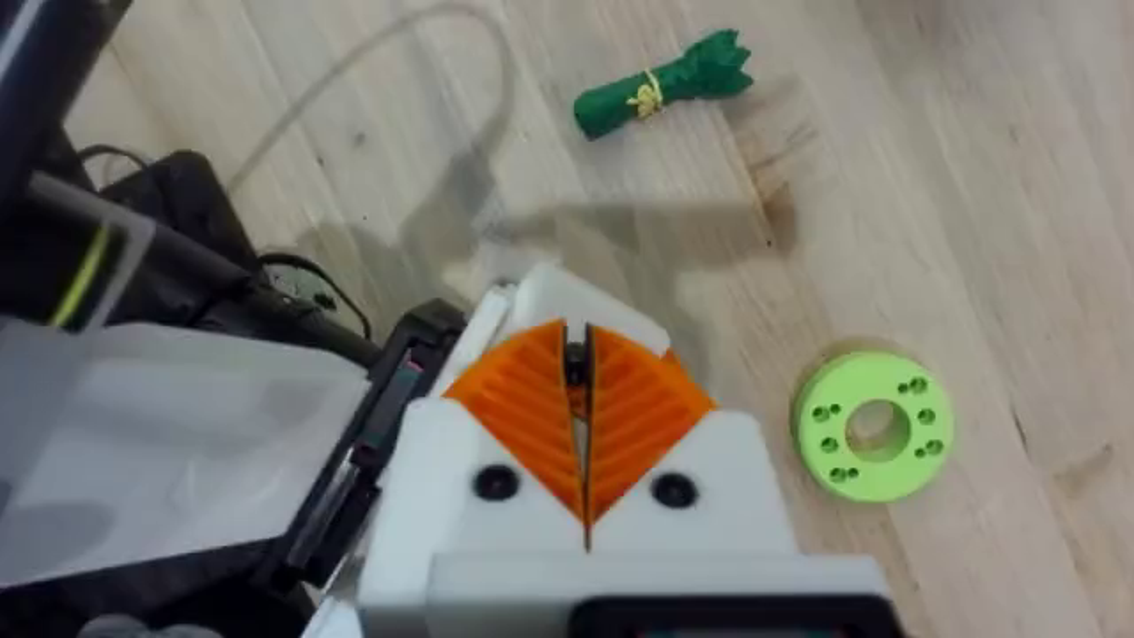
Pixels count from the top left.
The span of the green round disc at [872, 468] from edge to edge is 3.5in.
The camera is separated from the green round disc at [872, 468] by 14.8in.
